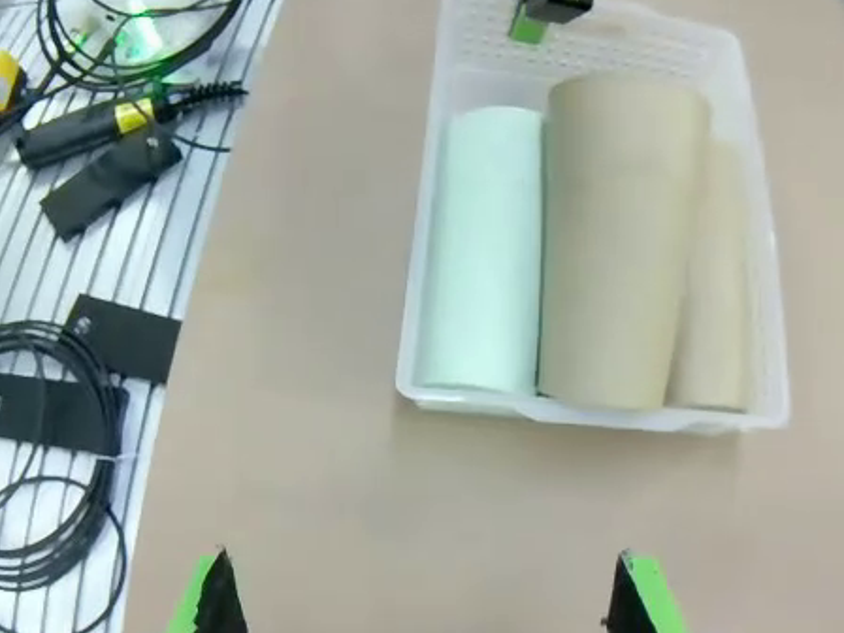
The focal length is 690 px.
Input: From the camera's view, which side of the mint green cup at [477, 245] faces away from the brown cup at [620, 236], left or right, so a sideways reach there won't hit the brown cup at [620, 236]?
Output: Left.
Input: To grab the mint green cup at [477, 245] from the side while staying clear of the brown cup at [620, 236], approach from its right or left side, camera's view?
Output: Left.
